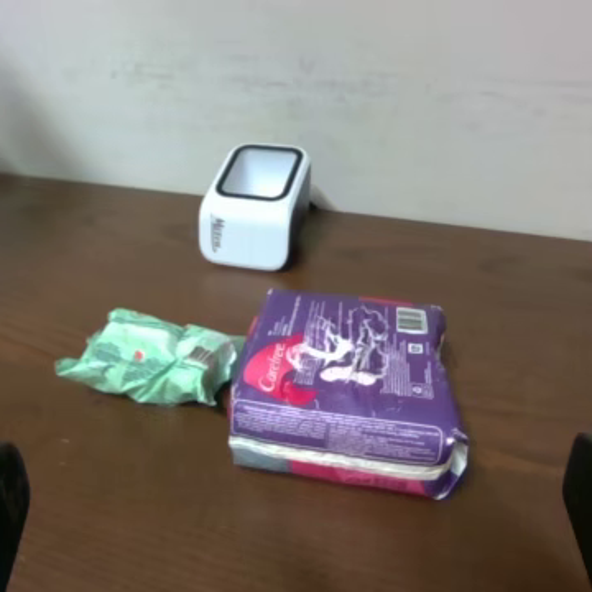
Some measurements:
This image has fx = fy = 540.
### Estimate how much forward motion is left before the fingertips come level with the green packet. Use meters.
Looking down the gripper's axis, the fingertips are behind the green packet by 0.218m.

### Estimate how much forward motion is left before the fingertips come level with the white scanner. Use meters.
Looking down the gripper's axis, the fingertips are behind the white scanner by 0.407m.

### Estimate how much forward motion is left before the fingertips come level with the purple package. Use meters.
Looking down the gripper's axis, the fingertips are behind the purple package by 0.146m.

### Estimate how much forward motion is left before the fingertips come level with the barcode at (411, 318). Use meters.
Looking down the gripper's axis, the fingertips are behind the barcode at (411, 318) by 0.229m.

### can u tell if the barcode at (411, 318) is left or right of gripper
In this image, the barcode at (411, 318) sits on the gripper's right.

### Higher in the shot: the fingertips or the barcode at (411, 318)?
The barcode at (411, 318) is higher in the shot.

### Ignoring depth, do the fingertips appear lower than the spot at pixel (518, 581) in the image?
No.

